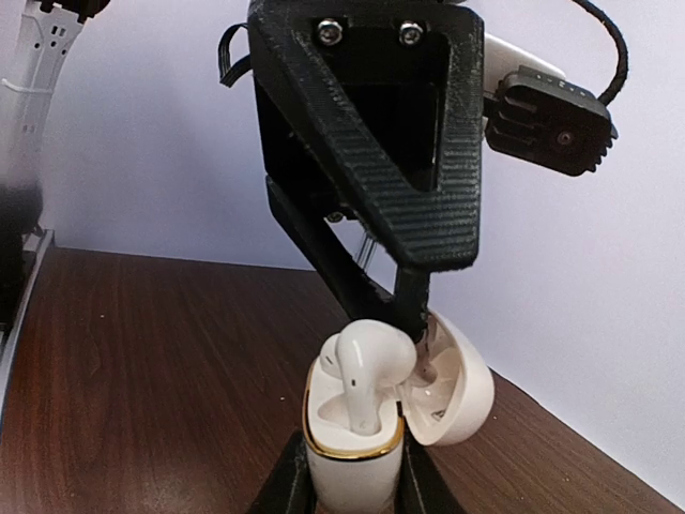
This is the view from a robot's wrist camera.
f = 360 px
**Looking at this photo, what's the depth of pixel (620,250)?**
480 mm

**At which pixel can you see the white charging case, and how far away, in mm?**
(348,455), 63 mm

**In the actual world, pixel (484,295) is how far from pixel (200,328)?**
514 mm

